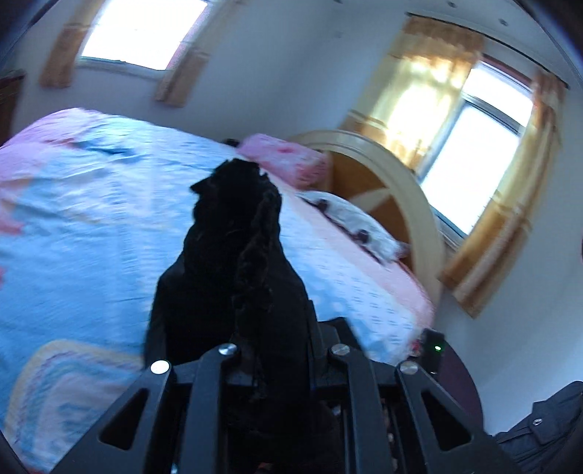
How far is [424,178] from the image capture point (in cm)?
128.6

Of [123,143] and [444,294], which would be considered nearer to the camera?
[123,143]

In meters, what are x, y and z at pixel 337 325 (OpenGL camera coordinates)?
(0.098, -0.185, -0.439)

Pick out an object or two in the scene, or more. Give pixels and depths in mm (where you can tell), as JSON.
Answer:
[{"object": "dark round table", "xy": [461, 384]}, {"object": "pants", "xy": [237, 262]}, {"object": "round wooden headboard", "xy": [402, 204], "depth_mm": 1226}]

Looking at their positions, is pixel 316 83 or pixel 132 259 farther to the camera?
pixel 316 83

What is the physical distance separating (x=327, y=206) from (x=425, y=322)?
28.78 inches

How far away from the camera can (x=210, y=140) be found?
4.439 ft

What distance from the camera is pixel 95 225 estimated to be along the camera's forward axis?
1.002ft

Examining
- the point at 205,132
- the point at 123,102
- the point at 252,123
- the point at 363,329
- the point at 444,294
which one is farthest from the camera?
the point at 252,123

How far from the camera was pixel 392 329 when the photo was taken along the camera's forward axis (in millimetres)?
490

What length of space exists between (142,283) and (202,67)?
7.194ft

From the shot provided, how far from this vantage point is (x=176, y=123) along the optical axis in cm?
179.8

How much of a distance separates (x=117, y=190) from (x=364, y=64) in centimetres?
204.0

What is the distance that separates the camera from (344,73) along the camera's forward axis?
5.288ft

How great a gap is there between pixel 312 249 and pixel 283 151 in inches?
34.85

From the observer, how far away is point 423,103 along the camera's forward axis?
1.142m

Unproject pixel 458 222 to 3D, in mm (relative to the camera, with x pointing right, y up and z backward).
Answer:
(1048, 107, -1134)

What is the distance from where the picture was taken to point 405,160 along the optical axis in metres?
1.262
